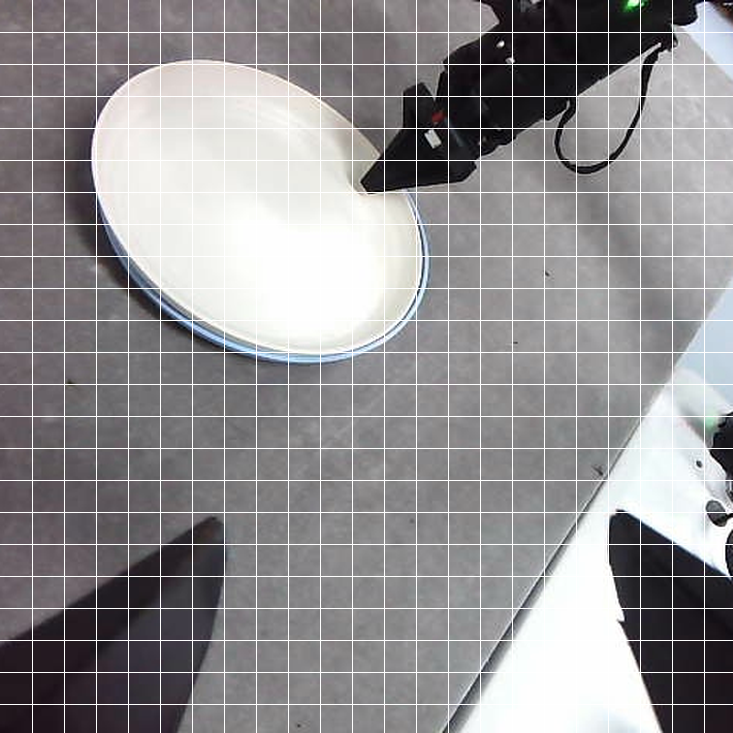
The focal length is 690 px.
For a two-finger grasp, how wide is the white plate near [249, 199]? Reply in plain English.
The true width of the white plate near [249, 199] is 8.3 inches.
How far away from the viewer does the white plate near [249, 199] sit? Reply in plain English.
The camera depth at the white plate near [249, 199] is 17.4 inches.
